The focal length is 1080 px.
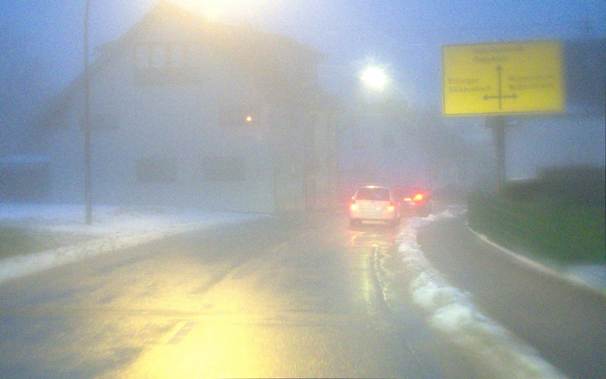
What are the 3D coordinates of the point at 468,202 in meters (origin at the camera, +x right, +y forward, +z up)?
(3.92, 25.26, -0.39)

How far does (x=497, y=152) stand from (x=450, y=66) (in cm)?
227

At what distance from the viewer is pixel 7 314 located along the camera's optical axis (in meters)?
11.6

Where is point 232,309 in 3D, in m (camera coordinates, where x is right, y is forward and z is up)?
(-0.78, 12.36, -1.40)

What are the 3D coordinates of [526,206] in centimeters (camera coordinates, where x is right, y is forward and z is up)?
(529, 2533, -47)

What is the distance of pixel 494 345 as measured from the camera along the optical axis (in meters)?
9.20

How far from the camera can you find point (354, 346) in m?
9.59

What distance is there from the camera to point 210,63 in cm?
5131

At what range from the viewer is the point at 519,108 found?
24.9 metres

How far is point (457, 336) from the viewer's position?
10525 millimetres

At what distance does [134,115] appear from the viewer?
5220 cm

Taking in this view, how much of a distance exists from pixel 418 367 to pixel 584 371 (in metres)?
1.29

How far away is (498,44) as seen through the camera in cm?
2498

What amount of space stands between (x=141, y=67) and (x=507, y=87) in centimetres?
3033

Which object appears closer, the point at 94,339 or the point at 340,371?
the point at 340,371

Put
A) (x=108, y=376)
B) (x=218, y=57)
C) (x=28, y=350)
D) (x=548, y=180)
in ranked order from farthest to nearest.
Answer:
(x=218, y=57)
(x=548, y=180)
(x=28, y=350)
(x=108, y=376)

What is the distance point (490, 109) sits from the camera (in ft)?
82.3

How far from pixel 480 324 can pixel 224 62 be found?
136 ft

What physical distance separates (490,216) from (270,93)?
1057 inches

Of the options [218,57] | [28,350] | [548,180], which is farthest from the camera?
[218,57]

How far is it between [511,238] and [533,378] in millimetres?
17654

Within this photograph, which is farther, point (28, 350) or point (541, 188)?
point (541, 188)

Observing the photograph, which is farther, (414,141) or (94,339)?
(414,141)
